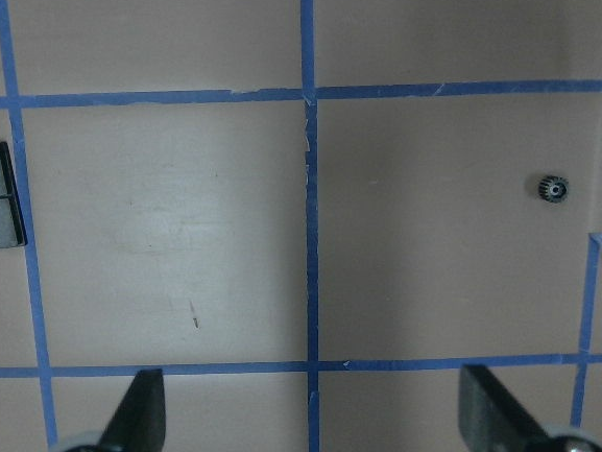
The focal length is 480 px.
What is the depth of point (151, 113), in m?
0.394
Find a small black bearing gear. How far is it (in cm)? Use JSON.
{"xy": [554, 188], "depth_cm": 40.1}
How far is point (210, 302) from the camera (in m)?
0.424
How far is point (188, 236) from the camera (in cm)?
41.3
